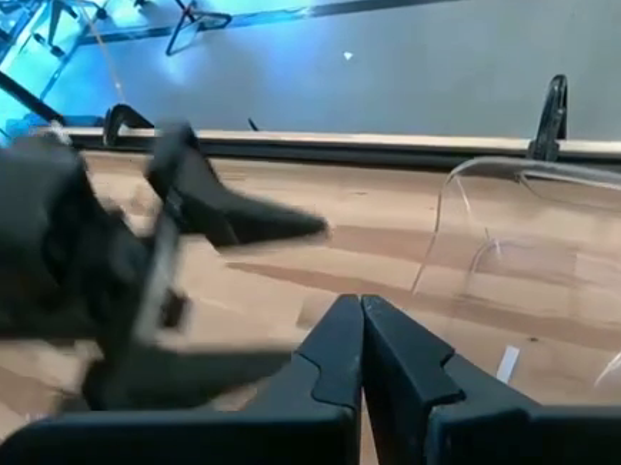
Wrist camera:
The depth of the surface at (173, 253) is 237 millimetres.
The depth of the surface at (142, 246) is 228 millimetres.
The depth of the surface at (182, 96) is 2428 millimetres.
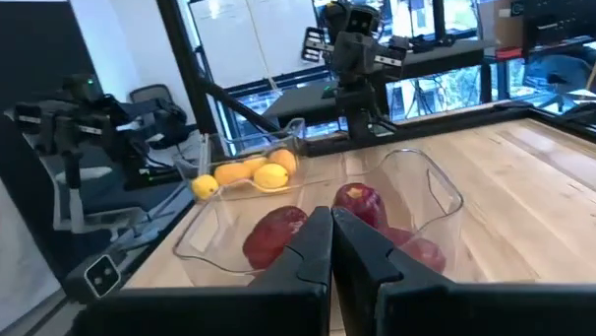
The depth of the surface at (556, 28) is 1967 millimetres.
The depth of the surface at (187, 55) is 715 millimetres.
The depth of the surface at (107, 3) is 3212 millimetres.
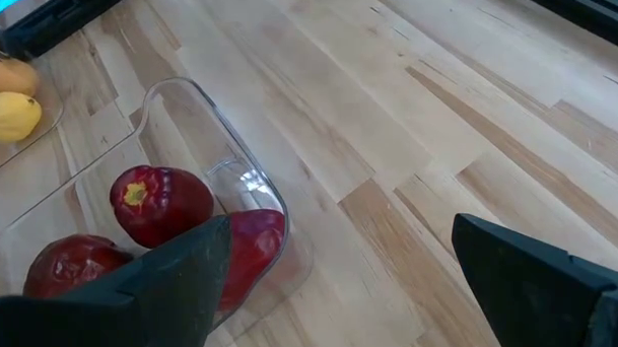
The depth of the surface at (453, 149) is 279 millimetres.
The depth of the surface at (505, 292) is 81 millimetres.
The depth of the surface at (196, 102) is 379 millimetres.
